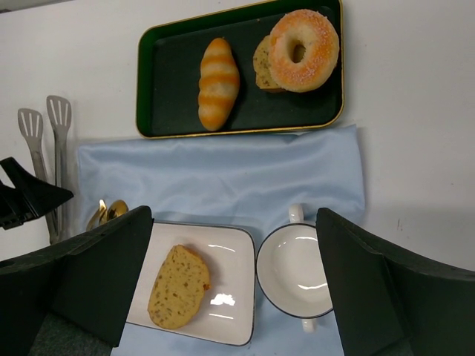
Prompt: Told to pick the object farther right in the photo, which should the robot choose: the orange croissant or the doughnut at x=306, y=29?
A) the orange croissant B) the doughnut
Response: B

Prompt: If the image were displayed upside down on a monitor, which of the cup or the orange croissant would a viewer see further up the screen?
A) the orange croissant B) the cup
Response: B

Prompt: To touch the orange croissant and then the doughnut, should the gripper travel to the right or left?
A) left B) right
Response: B

